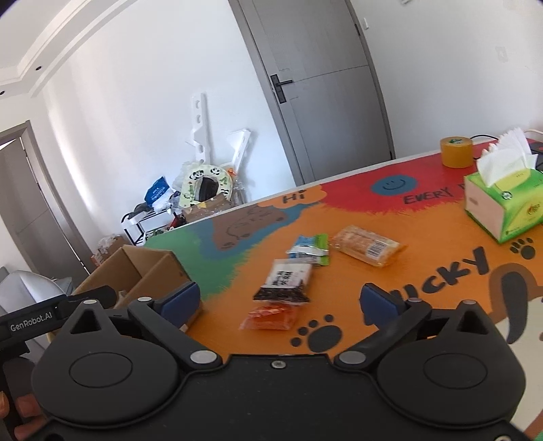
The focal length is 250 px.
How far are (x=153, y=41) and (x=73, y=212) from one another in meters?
1.923

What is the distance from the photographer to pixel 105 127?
1777 millimetres

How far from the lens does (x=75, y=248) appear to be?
2160mm

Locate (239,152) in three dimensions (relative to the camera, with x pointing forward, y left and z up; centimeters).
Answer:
(180.3, 28.4, 52.0)

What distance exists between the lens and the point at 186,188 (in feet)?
5.526

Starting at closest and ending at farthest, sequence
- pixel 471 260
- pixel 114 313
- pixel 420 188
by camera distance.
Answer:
pixel 114 313, pixel 471 260, pixel 420 188

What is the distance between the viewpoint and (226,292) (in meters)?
0.346

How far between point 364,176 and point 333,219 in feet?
0.573

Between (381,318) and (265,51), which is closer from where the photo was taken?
(381,318)

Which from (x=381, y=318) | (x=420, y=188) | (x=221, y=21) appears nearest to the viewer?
(x=381, y=318)

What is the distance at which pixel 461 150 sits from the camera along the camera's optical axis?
0.401 meters

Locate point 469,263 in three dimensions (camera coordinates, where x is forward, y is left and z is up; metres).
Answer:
(0.231, -0.221, -0.046)

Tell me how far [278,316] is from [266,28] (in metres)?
1.931

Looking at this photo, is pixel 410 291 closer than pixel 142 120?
Yes

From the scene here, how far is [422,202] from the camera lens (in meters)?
0.370

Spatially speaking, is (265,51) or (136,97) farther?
(136,97)

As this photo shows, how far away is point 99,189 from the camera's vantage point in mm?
2078

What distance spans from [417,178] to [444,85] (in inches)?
31.97

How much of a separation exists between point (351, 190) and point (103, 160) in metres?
2.365

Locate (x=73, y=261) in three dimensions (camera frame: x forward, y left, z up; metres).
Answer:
(2.128, 2.293, -0.424)

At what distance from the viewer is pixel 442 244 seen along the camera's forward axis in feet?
0.906

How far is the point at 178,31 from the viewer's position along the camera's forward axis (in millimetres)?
1427

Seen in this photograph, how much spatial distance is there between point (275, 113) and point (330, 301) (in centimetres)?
174.7
